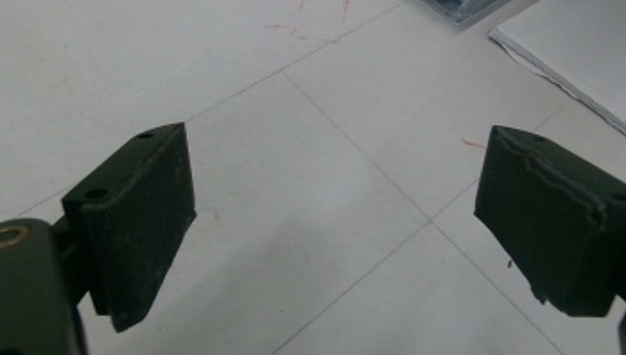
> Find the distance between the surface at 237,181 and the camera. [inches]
5.8 inches
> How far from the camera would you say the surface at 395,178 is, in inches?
6.0 inches
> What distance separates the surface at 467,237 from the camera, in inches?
5.6 inches
